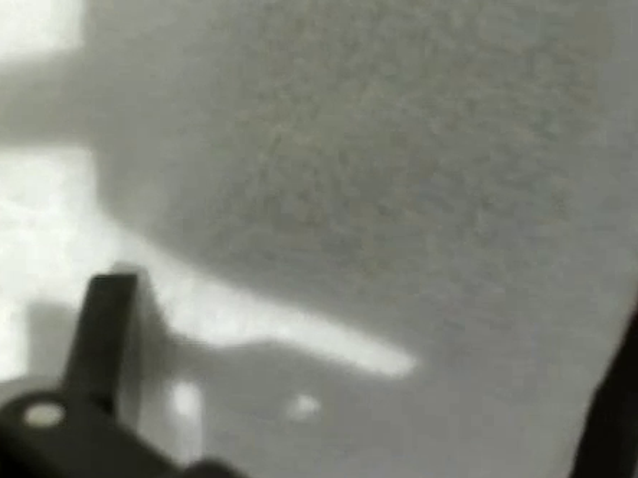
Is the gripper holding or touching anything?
No object can be seen in the gripper's grasp.
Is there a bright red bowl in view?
No, there is no bright red bowl in view.
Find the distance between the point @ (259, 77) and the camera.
The camera is 15.4 centimetres from the point @ (259, 77).
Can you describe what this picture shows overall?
The view is a blurry, pale grey surface with a wide shadow across most of it and bright patches of light on the left. Dark parts, likely belonging to the gripper, show at the lower left and at the right edge.
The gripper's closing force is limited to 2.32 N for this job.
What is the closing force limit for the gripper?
The closing force limit is 2.32 N.
